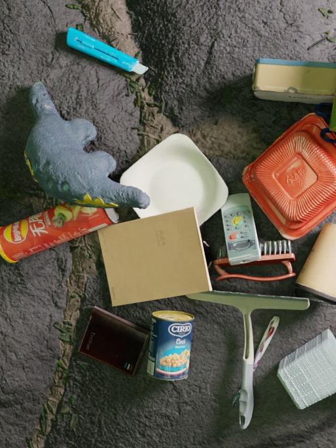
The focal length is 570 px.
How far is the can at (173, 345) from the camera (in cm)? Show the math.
Opposite edges: (173, 310), (166, 380)
Actual size across the view ≈ 12.6 cm
Size in pixels = sqrt((173 - 166)^2 + (380 - 310)^2) = 70 px
Distance = focal length * actual size / size in pixels = 570 * 12.6 / 70 = 102.6 cm
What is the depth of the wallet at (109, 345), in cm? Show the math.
Opposite edges: (85, 328), (143, 353)
Actual size across the view ≈ 11.7 cm
Size in pixels = sqrt((143 - 85)^2 + (353 - 328)^2) = 63 px
Distance = focal length * actual size / size in pixels = 570 * 11.7 / 63 = 105.9 cm
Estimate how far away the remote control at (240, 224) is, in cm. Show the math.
Opposite edges: (234, 194), (246, 263)
Actual size across the view ≈ 12.4 cm
Size in pixels = sqrt((246 - 234)^2 + (263 - 194)^2) = 70 px
Distance = focal length * actual size / size in pixels = 570 * 12.4 / 70 = 101.0 cm
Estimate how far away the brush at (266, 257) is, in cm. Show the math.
Opposite edges: (213, 267), (295, 258)
Actual size across the view ≈ 14.6 cm
Size in pixels = sqrt((295 - 213)^2 + (267 - 258)^2) = 82 px
Distance = focal length * actual size / size in pixels = 570 * 14.6 / 82 = 101.5 cm
